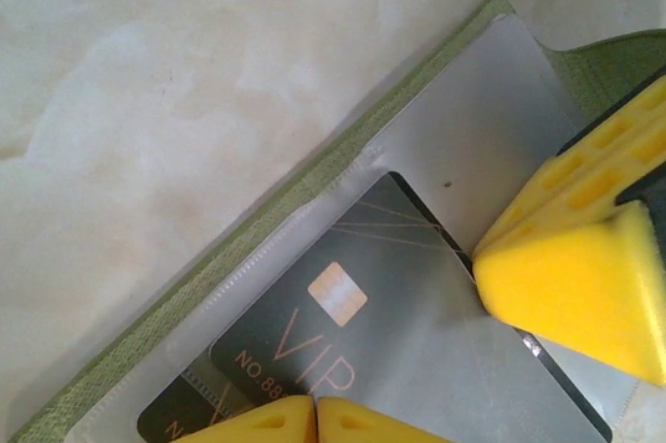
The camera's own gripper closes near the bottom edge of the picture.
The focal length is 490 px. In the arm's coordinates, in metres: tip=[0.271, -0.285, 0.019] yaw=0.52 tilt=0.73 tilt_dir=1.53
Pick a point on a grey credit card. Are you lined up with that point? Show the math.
Grey credit card: pixel (374, 320)
Where the gripper would land if lowered straight down: (295, 414)
Gap right in the picture ~ 0.015 m
Gap up in the picture ~ 0.019 m
Picture right, in the arm's axes = (cos(yaw), sin(yaw)) = (cos(0.52), sin(0.52)) = (0.868, 0.497)
Picture up, in the arm's axes = (-sin(yaw), cos(yaw)) = (-0.497, 0.868)
Move = gap right * picture right + gap up * picture up = 0.015 * (0.868, 0.497) + 0.019 * (-0.497, 0.868) = (0.004, 0.024) m
New position = tip + move = (0.271, -0.285) + (0.004, 0.024) = (0.275, -0.261) m
Length of the move = sqrt(0.004**2 + 0.024**2) = 0.024 m
Lined up (within 0.02 m)? 0.024 >= 0.02, so no
